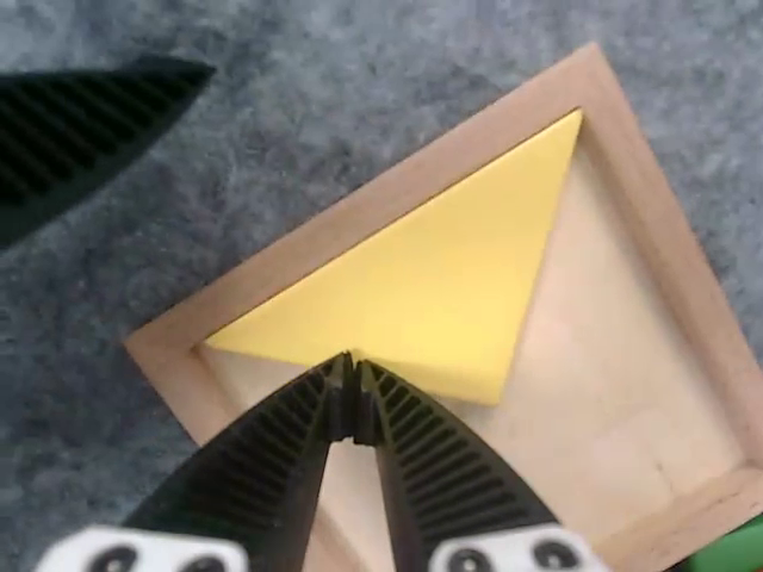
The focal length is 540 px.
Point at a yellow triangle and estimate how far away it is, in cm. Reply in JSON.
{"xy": [427, 298], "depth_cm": 12.6}
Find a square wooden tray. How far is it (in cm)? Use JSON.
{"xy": [626, 417], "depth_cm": 14.0}
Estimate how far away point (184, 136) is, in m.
0.12
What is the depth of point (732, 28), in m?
0.13
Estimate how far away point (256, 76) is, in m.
0.12
